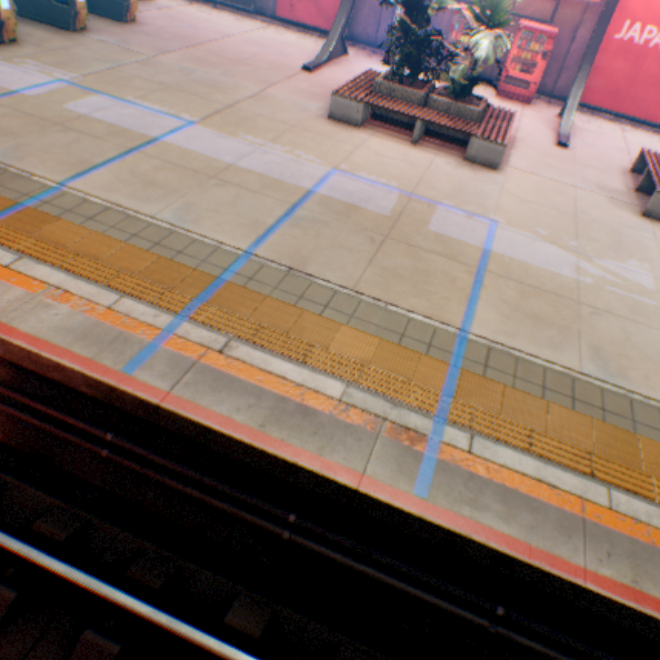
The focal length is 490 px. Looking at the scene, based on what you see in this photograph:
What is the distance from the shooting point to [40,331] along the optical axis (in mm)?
5289

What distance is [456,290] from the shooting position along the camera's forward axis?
6.72m

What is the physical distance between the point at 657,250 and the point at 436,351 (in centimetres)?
567

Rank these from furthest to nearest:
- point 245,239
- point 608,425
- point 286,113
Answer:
1. point 286,113
2. point 245,239
3. point 608,425

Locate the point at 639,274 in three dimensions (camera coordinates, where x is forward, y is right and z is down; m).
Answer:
(7.72, 5.13, -0.93)

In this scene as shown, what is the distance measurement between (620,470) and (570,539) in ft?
3.52

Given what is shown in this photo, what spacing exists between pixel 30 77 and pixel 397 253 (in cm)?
848

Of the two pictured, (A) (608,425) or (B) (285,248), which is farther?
(B) (285,248)

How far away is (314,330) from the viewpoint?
580 centimetres

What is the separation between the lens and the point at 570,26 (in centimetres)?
1332

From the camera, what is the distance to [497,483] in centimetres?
465

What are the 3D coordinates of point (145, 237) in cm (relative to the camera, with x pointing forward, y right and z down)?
(666, -242, -125)

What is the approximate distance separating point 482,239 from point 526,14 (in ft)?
34.0

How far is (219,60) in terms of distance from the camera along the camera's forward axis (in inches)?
498

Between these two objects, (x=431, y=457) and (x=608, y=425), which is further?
(x=608, y=425)

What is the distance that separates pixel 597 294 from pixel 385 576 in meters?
5.09

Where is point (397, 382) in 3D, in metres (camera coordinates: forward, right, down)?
(5.38, 0.75, 0.55)

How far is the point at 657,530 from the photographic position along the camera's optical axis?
14.8 ft

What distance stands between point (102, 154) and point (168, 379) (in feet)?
16.3

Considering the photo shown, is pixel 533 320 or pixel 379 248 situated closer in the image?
pixel 533 320

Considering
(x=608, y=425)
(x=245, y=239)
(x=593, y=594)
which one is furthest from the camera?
(x=245, y=239)

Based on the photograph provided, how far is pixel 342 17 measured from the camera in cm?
1381

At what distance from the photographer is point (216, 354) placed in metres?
5.36
